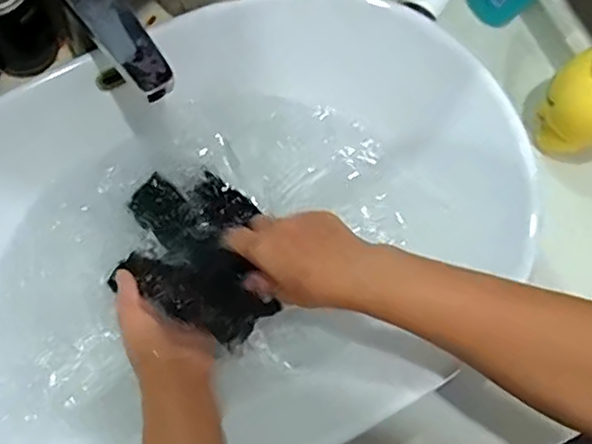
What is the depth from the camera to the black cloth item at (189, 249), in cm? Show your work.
Edge pixels: (154, 173), (230, 349)
Actual size parallel to the image plane ~ 18.4 cm
Apparent size = sqrt((230 - 154)**2 + (349 - 173)**2) = 192 px
Focal length ~ 620 px
Depth = focal length * actual size / apparent size = 620 * 18.4 / 192 = 59.4 cm
